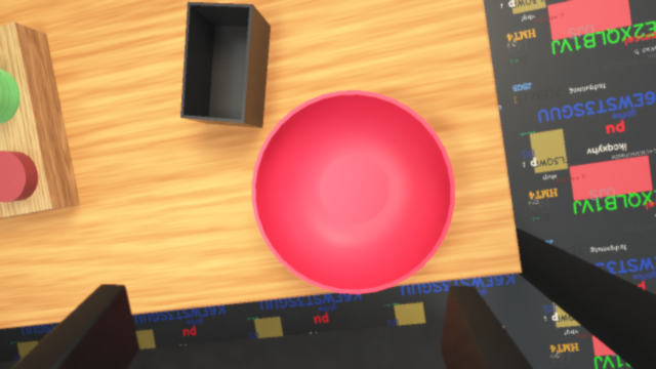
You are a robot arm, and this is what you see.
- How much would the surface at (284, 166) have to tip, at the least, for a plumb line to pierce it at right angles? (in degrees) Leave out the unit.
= 50
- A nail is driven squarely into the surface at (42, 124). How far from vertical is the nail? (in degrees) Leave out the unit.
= 90
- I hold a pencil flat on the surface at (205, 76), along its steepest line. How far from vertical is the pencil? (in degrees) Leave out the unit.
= 0
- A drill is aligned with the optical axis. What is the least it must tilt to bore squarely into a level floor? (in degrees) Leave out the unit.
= 9
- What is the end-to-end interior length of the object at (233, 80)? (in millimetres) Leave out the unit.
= 81
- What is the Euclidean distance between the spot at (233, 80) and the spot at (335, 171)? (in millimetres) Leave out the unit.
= 118
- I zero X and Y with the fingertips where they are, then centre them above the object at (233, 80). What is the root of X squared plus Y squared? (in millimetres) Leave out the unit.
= 151
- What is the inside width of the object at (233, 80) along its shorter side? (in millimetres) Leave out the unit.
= 46
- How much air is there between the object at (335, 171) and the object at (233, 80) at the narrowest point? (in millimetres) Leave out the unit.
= 21
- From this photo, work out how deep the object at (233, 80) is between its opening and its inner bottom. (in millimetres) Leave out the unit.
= 42
